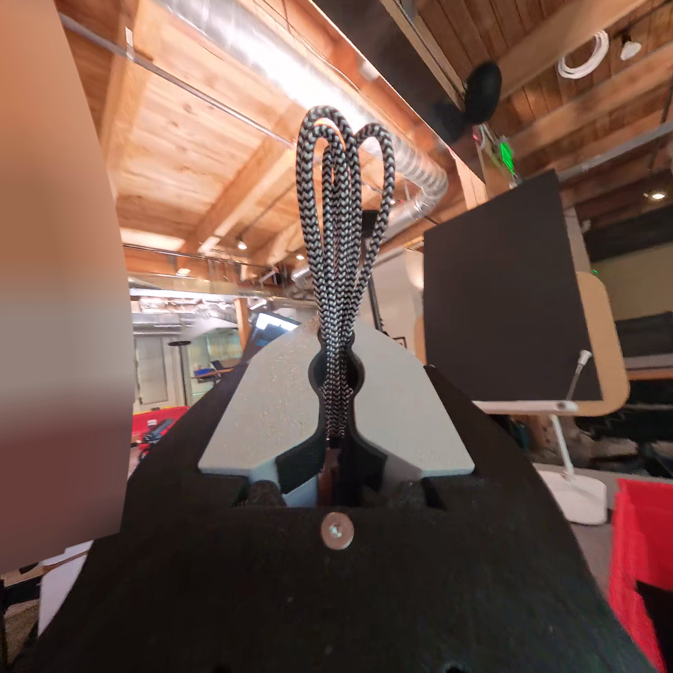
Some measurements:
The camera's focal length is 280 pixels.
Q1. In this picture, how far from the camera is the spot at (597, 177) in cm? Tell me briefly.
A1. Around 470 centimeters.

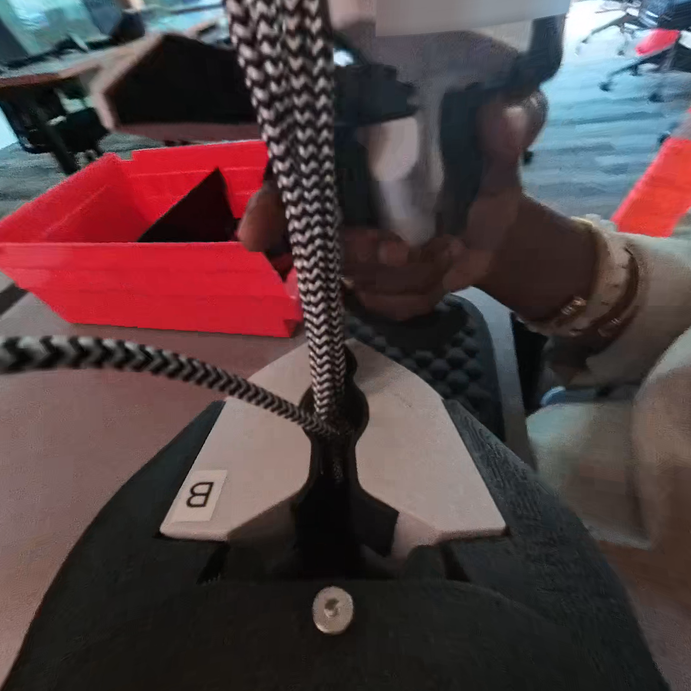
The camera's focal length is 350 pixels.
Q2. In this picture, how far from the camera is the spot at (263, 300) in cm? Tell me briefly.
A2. Around 29 centimeters.

